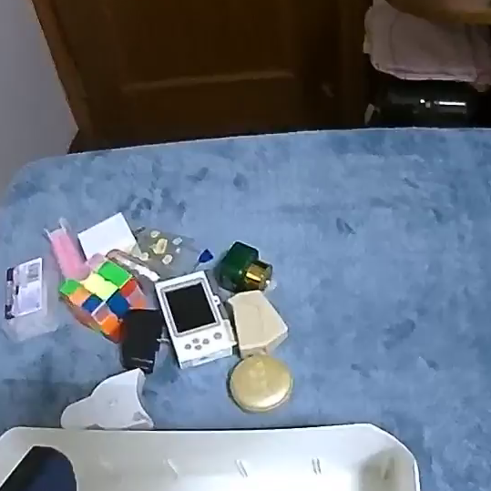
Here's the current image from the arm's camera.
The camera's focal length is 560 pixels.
If you cut the picture in two and binned the half with the colour cube located at (107, 295), which half, right or left, did you bin? Left.
If the colour cube located at (107, 295) stays put and the round gold compact is nudged so they touch, which way is the round gold compact nudged, right or left, as the camera sees it? Left.
